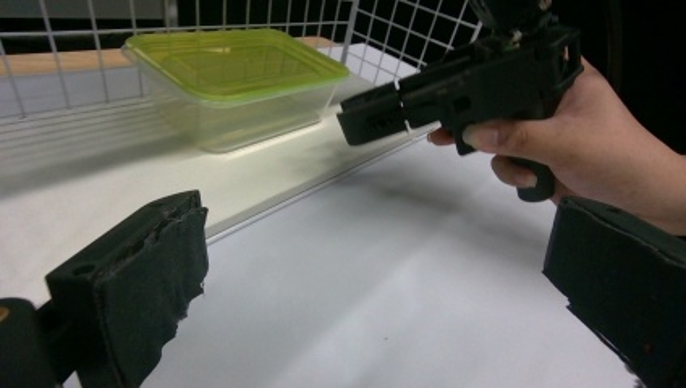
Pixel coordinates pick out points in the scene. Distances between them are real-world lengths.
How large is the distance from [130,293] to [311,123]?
0.267m

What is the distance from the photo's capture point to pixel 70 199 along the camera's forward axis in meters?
0.190

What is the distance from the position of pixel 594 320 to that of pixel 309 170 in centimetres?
20.9

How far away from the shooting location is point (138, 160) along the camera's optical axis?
227 millimetres

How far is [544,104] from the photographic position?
201 millimetres

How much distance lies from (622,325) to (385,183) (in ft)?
0.762

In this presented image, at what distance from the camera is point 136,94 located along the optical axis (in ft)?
0.969

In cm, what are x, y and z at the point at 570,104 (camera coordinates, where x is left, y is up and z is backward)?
(-13.1, 5.1, -19.9)

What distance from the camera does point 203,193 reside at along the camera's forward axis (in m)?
0.219

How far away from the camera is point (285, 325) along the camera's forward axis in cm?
17.9

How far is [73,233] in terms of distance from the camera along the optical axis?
6.90 inches

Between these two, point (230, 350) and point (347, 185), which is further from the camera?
point (347, 185)

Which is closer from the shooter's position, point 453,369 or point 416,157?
point 453,369

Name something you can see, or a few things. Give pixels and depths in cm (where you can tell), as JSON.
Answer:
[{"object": "white shelf", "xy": [267, 173], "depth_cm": 24.9}, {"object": "green lid", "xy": [235, 62], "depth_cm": 32.4}, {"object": "clear container", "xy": [243, 104]}, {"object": "wire basket", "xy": [122, 31]}]

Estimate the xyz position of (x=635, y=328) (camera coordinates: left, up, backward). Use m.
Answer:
(-0.058, -0.027, -0.069)

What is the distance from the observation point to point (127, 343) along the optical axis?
0.061m

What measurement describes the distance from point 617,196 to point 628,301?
0.166 m

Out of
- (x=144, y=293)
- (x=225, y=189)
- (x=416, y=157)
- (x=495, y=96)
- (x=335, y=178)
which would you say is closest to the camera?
(x=144, y=293)
